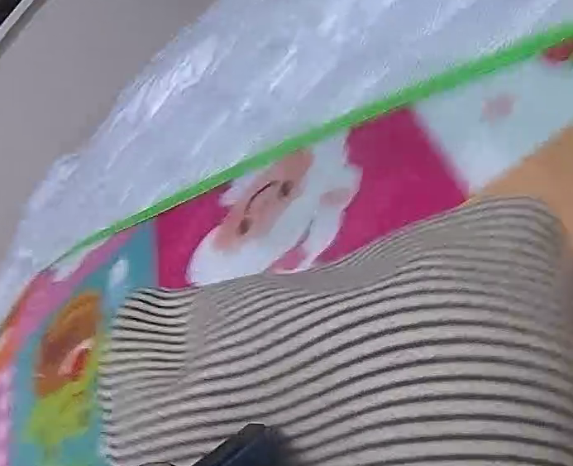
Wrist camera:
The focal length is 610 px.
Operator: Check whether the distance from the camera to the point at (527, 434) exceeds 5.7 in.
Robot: nope
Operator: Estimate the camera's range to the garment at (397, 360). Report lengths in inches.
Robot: 4.6 in from the camera.
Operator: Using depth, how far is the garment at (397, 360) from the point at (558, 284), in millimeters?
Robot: Best guess: 40 mm.
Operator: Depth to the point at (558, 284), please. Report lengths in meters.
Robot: Looks like 0.121 m.
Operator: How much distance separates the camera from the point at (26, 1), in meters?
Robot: Approximately 1.497 m.
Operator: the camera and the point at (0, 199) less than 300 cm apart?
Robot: yep
